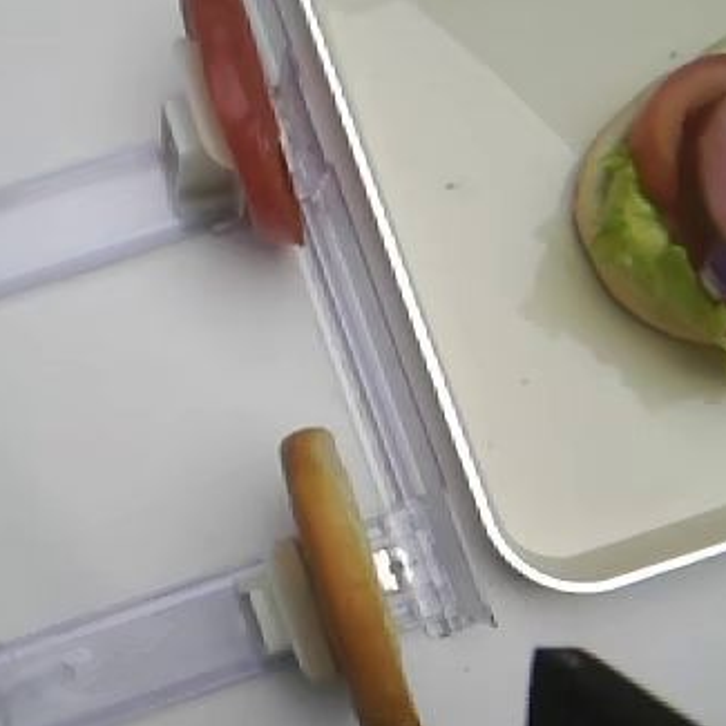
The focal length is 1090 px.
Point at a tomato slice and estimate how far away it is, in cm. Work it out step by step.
Position in the image: (237, 108)
Edges: (217, 125), (273, 110)
Size in the image = sqrt((273 - 217)^2 + (125 - 110)^2) = 58 px
Actual size: about 1.6 cm
Distance from the camera = focal length * actual size / size in the image = 1090 * 1.6 / 58 = 30.1 cm
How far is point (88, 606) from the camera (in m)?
0.344
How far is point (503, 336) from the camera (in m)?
0.353
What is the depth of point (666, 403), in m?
0.351
